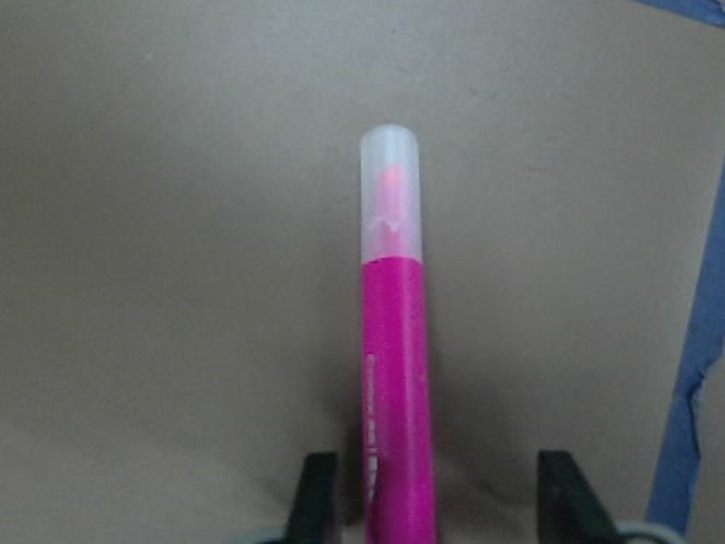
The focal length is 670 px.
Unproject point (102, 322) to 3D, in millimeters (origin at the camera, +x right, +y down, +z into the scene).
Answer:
(-66, 13, 174)

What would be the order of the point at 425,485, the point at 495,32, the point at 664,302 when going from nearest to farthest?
the point at 425,485, the point at 664,302, the point at 495,32

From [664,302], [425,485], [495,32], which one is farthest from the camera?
[495,32]

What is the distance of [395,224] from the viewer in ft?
0.561

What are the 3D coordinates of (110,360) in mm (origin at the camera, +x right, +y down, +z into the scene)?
(-62, 22, 171)

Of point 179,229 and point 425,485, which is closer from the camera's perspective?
point 425,485

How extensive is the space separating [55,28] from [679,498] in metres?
0.210

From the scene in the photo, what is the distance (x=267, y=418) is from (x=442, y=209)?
0.232ft

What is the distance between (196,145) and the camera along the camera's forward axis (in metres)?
0.187

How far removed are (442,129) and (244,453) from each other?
10.1cm

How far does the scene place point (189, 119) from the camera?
0.619ft

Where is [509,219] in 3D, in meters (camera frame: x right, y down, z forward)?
(0.040, -0.014, 0.181)

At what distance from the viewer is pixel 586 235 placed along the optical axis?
18.0cm

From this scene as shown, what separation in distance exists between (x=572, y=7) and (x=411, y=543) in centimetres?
15.7

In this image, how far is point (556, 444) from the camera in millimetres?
165

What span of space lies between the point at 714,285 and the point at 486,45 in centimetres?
9.2

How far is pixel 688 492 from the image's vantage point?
162 millimetres

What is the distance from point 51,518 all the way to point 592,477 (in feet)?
0.420

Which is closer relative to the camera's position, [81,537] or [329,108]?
[81,537]

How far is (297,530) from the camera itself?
0.410ft

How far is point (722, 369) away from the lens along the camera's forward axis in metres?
0.170

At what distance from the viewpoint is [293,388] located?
0.555 feet
